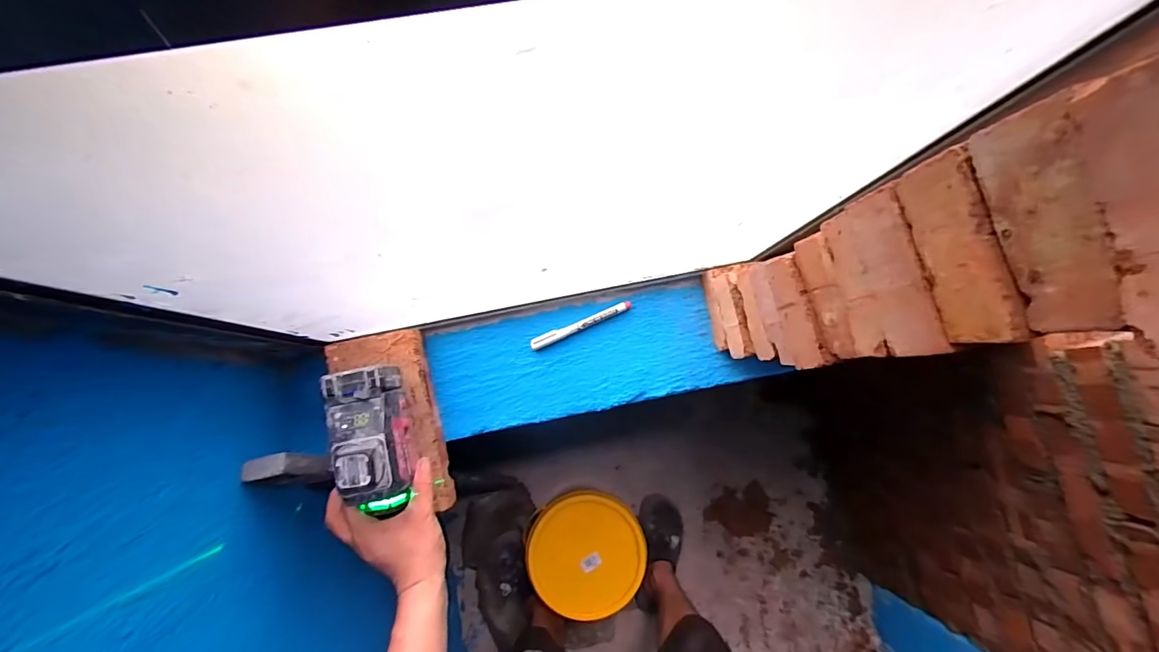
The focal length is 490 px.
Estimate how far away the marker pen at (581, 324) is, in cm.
64.3
